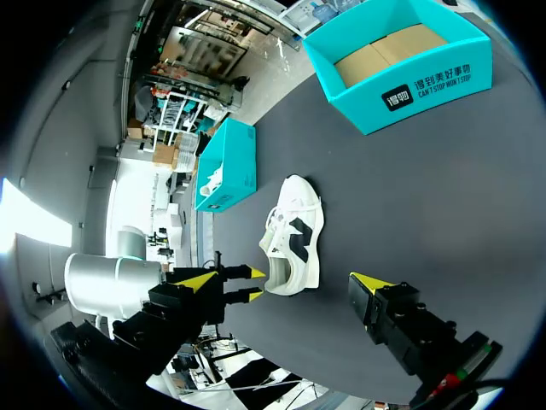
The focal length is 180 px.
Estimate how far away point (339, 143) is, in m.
0.396
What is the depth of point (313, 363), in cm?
36.9
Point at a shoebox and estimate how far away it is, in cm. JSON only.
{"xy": [230, 149], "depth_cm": 60.3}
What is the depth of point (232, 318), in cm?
73.8
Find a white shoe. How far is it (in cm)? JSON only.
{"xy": [294, 224], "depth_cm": 39.6}
